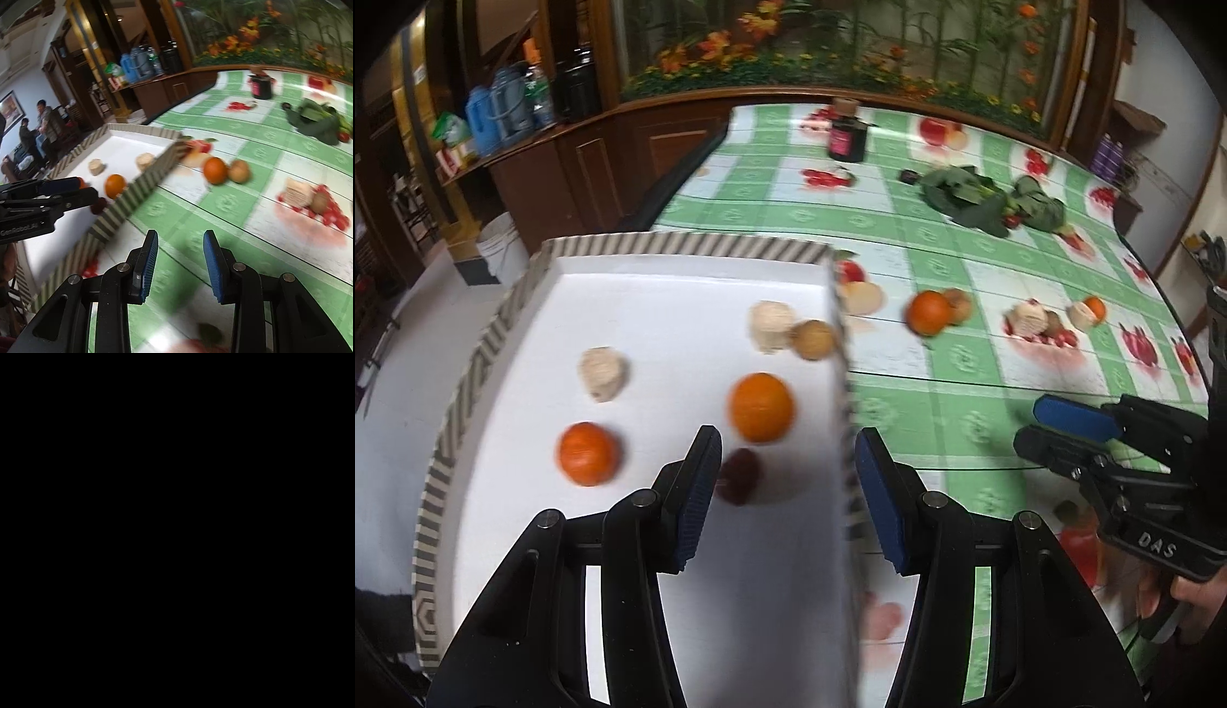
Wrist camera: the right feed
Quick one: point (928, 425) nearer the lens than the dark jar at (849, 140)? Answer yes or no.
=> Yes.
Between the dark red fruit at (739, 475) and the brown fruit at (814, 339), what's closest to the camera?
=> dark red fruit
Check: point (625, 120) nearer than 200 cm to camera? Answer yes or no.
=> Yes.
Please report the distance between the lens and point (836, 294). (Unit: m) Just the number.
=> 0.196
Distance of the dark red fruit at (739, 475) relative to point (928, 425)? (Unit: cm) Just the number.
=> 11.1
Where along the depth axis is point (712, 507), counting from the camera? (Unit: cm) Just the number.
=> 14.8
